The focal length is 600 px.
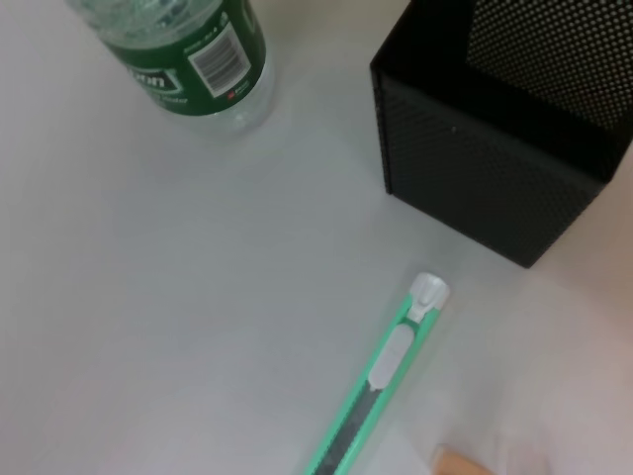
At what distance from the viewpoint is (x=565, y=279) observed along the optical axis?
0.253 m

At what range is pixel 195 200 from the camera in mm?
286

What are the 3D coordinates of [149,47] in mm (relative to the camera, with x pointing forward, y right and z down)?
(215, -62, -68)

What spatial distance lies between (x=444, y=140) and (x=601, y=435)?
13.8cm

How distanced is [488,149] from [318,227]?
114mm

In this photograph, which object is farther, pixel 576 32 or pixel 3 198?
pixel 3 198

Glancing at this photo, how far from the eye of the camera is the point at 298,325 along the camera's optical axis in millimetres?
263

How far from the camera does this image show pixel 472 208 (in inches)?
8.92

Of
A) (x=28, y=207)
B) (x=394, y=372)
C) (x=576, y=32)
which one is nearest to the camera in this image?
(x=576, y=32)

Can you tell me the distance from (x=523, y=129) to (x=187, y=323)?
173 mm

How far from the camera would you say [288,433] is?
0.251 m

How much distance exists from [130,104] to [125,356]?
0.416 ft

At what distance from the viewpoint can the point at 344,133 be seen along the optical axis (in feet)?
0.936

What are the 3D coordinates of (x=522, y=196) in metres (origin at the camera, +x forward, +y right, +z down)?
(0.191, 0.063, -0.013)

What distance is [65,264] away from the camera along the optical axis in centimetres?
28.7

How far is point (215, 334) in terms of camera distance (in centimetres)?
26.7

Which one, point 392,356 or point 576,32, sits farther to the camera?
point 392,356

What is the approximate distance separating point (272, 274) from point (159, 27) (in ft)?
0.375

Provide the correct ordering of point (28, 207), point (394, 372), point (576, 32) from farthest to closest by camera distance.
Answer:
1. point (28, 207)
2. point (394, 372)
3. point (576, 32)

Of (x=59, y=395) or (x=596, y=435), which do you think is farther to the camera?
(x=59, y=395)

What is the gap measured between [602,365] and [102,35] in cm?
22.8

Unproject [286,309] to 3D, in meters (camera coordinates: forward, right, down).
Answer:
(0.266, -0.016, 0.031)

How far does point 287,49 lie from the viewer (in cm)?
30.2
